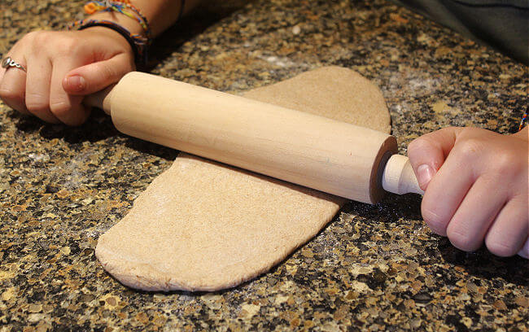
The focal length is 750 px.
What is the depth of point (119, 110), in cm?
70.3
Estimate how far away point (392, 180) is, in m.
0.622
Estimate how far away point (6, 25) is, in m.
0.950
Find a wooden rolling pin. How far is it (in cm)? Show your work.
Position in the image: (259, 137)
Edge pixels: (88, 98), (415, 179)
Apparent size = √((415 − 88)² + (179 − 98)²) = 337 px
Real size ≈ 29.5 cm
Distance = focal length × real size / apparent size = 750 × 29.5 / 337 = 65.7 cm
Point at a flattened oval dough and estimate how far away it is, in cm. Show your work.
Position in the image: (234, 203)
Edge pixels: (124, 284), (378, 91)
Apparent size = √((378 − 124)² + (284 − 91)²) = 319 px
Real size ≈ 27.0 cm
Distance = focal length × real size / apparent size = 750 × 27.0 / 319 = 63.5 cm
